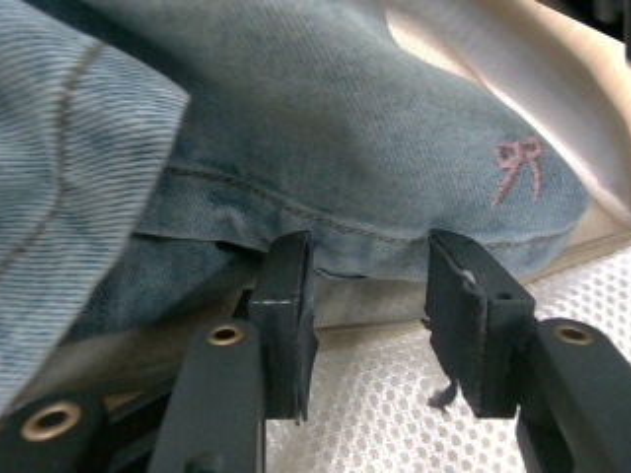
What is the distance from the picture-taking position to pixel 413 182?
0.380 feet

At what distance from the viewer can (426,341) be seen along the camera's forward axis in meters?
0.126

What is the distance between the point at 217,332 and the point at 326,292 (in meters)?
0.058

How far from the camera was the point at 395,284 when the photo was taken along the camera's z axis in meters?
0.130

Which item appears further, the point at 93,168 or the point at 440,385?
the point at 440,385

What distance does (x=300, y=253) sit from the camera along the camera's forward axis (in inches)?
3.51

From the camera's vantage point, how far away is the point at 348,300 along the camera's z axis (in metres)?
0.129

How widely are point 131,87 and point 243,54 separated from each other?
0.094ft

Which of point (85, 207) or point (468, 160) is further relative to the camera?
point (468, 160)

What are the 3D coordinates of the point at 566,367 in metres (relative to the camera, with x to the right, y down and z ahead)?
(0.037, 0.019, 0.060)

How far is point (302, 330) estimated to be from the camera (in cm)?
7.7

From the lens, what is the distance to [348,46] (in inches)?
4.08

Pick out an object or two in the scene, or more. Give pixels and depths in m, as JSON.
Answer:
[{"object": "denim garment", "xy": [344, 119], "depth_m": 0.107}]

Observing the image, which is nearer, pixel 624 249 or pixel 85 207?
pixel 85 207

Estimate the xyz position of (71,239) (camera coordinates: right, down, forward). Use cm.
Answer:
(-4.8, 0.1, 8.7)

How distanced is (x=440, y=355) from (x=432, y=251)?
0.024 m

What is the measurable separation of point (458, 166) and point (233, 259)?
6.5cm

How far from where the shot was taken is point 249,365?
0.208ft
